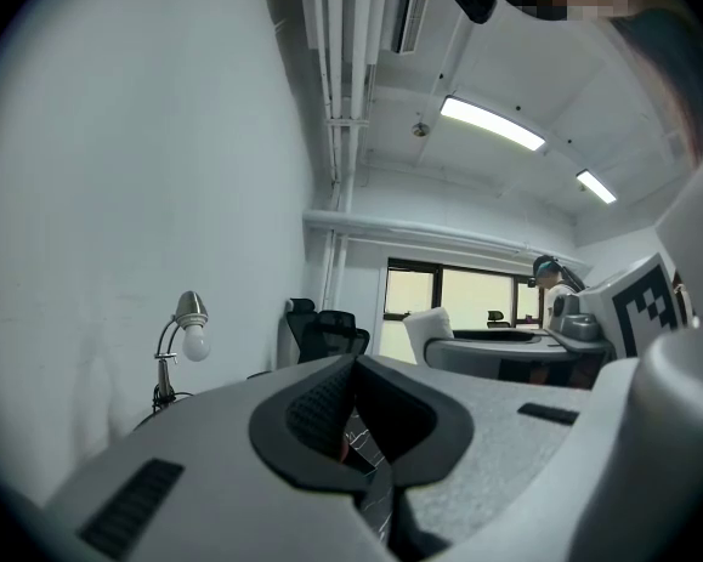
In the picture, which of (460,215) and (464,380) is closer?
(464,380)

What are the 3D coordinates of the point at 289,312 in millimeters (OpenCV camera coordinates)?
(-643, 333, 1842)

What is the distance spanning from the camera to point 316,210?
2069 millimetres

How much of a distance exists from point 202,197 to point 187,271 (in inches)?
12.30

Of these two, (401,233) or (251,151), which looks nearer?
(251,151)

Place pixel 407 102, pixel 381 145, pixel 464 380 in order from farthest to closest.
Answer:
1. pixel 381 145
2. pixel 407 102
3. pixel 464 380

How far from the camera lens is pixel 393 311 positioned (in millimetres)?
2738

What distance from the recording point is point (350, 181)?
209.8 centimetres

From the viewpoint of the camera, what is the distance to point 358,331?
1.380 meters

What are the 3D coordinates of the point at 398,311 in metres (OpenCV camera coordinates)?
(0.726, 0.473, 2.748)

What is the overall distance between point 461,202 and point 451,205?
260 millimetres

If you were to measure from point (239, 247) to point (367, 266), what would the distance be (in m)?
1.838

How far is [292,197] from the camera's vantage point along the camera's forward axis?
63.66 inches

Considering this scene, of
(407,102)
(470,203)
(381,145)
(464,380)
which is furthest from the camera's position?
(470,203)

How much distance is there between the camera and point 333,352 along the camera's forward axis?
4.480 ft

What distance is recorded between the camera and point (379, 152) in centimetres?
241.3

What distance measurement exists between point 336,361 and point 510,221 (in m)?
3.964

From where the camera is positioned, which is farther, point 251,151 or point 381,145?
point 381,145

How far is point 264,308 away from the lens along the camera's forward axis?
1.407 metres

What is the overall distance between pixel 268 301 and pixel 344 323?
669 millimetres

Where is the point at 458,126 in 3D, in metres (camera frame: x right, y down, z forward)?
(1.408, -2.004, 1.709)

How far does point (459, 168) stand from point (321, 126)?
7.505 feet

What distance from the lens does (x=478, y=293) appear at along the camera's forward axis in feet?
9.462
